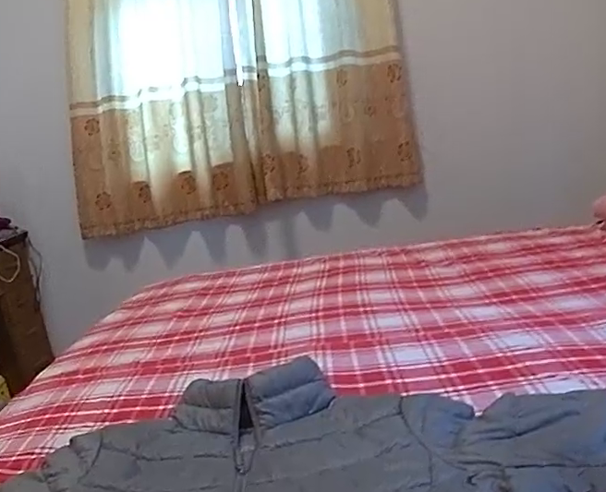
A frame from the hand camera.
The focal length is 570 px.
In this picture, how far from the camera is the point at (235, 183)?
96.0 in
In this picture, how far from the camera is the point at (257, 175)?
95.8 in
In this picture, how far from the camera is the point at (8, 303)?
90.8 in
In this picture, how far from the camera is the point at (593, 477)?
16.1 in
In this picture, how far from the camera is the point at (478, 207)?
96.3 in
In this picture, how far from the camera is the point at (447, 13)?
90.9 in
